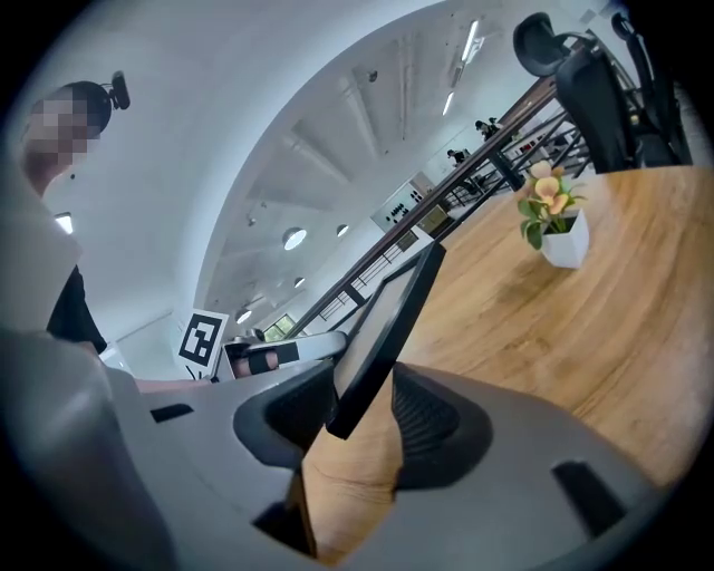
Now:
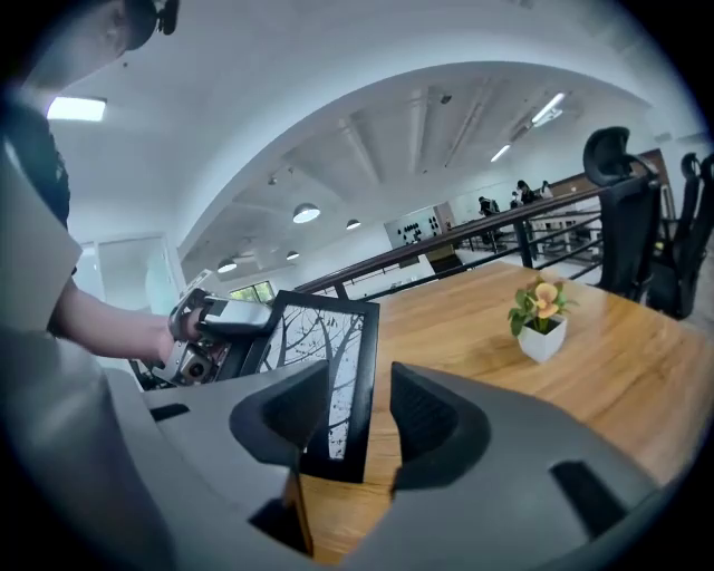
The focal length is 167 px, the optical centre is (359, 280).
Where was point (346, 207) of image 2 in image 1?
[329, 217]
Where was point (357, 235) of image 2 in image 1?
[350, 238]
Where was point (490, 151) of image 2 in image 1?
[437, 106]
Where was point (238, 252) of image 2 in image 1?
[248, 299]
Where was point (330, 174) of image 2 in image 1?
[301, 193]
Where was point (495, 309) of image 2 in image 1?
[507, 239]
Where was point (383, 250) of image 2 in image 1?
[378, 239]
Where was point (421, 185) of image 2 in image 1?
[388, 166]
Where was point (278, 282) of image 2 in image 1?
[296, 311]
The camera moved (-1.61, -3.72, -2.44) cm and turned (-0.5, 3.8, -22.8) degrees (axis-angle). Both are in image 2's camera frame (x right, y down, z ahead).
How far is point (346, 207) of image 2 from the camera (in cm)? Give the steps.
In image 1: (329, 217)
Lens distortion: small
Corrected for the turn = (329, 217) rotated by (0.5, -3.8, 22.8) degrees = (345, 206)
Parallax in x = 345 - 346 = -1 px, too small to triangulate
Depth by eye ≈ 562.1 cm
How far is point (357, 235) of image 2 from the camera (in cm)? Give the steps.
In image 1: (350, 238)
Lens distortion: small
Corrected for the turn = (350, 238) rotated by (0.5, -3.8, 22.8) degrees = (356, 234)
Parallax in x = 356 - 357 = -1 px, too small to triangulate
Depth by eye ≈ 611.9 cm
